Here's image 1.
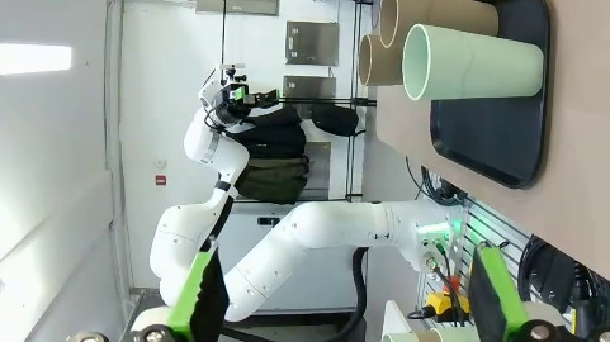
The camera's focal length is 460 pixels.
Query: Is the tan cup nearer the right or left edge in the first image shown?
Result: right
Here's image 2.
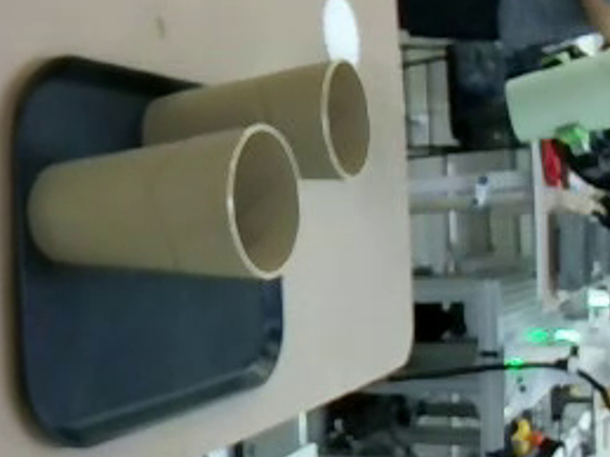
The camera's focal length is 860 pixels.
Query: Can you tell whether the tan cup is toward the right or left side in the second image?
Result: left
